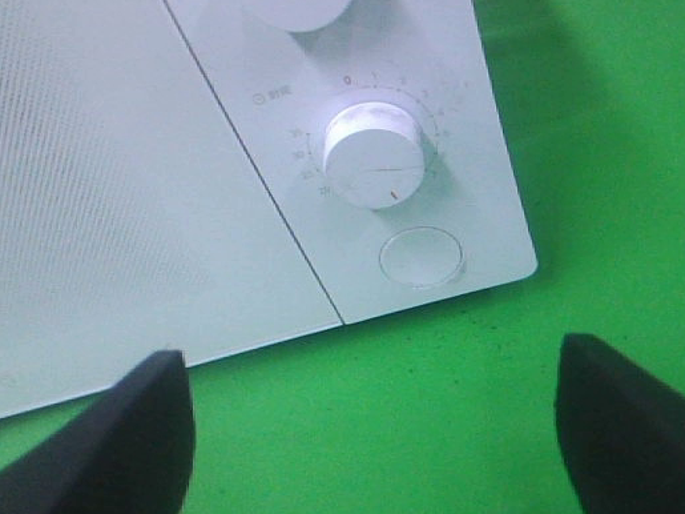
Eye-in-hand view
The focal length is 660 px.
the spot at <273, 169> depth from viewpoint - 25.6 cm.
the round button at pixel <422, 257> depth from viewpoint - 28.6 cm.
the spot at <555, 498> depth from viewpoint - 24.1 cm.
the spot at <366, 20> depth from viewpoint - 21.5 cm.
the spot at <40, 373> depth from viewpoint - 34.3 cm.
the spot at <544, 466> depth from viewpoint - 25.1 cm.
